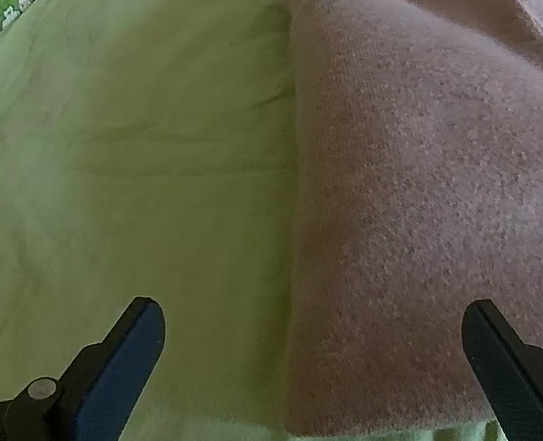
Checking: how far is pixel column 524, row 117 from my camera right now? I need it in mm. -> 175
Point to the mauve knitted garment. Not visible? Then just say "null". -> column 463, row 194
